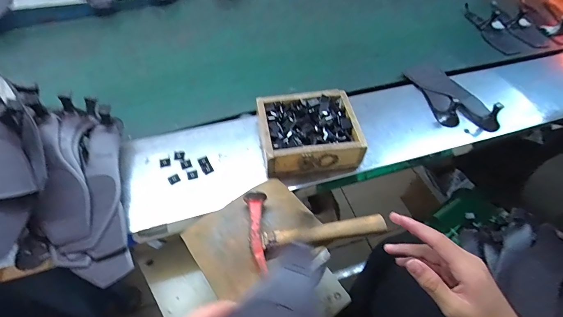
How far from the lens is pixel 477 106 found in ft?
2.29

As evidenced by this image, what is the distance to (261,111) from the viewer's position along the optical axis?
60.4 centimetres

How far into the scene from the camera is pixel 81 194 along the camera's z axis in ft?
1.66

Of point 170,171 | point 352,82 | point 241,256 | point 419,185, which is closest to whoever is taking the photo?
point 241,256

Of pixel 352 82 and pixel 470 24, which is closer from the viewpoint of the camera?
pixel 352 82

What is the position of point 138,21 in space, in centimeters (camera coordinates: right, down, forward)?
(-42.3, -40.4, 94.9)

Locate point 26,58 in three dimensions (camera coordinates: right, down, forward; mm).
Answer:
(-684, -269, 860)

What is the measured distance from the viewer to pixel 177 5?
3.217ft

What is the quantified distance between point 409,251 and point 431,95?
18.38 inches

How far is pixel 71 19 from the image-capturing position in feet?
3.05

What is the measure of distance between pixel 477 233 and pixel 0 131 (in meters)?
0.93

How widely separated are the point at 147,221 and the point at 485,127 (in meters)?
0.69

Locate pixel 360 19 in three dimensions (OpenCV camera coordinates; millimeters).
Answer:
(233, -410, 947)

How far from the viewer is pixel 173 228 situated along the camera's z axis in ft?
1.76

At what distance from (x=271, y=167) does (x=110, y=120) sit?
295mm

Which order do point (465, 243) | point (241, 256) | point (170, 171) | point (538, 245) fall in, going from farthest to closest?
point (465, 243) → point (538, 245) → point (170, 171) → point (241, 256)

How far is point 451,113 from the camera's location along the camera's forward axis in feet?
2.23

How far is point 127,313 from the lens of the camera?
3.541 feet

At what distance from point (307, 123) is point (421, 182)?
85.9cm

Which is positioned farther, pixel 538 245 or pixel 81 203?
pixel 538 245

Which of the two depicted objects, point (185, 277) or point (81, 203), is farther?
point (185, 277)

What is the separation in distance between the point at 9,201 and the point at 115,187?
0.13 m

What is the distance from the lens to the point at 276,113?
0.61m
